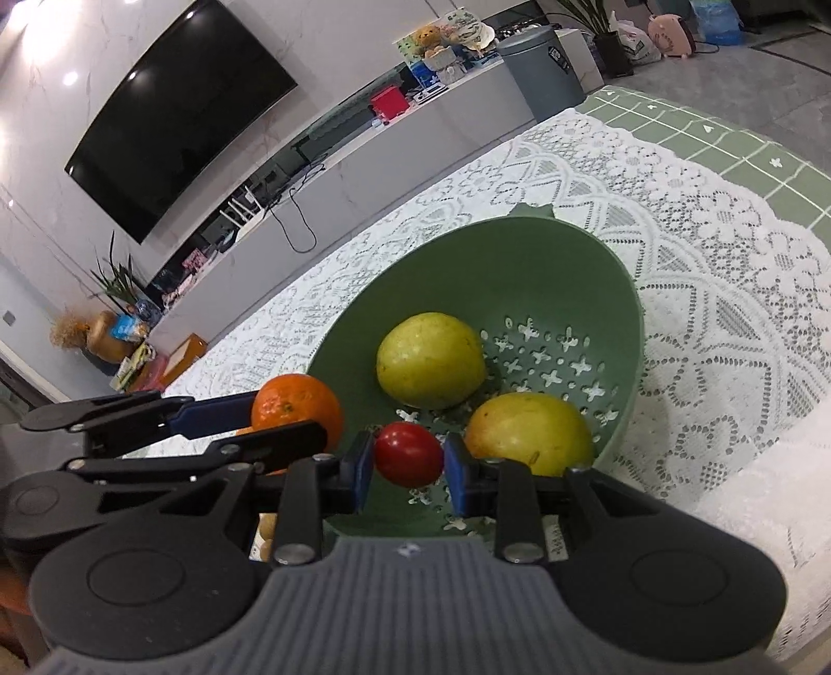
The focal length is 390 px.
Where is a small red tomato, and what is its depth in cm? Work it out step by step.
Location: (410, 453)
Endpoints: (409, 421), (409, 488)
Size in pixels = 488 - 421 = 67 px
Actual size: about 2.5 cm
Depth = focal length * actual size / size in pixels = 390 * 2.5 / 67 = 14.6 cm
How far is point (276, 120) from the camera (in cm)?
155.2
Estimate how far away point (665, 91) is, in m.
1.07
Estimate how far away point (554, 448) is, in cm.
15.6
